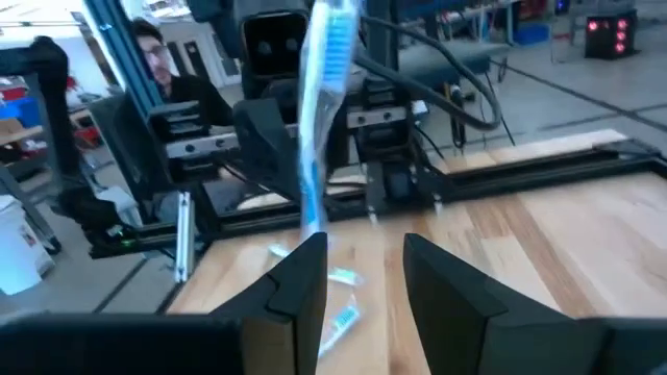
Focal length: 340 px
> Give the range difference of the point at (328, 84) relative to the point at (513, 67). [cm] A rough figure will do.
-455
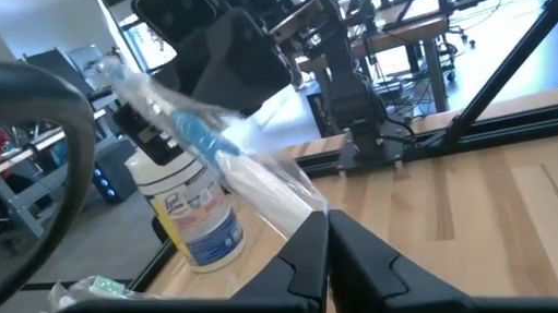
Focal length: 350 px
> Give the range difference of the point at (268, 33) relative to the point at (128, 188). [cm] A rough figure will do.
-352
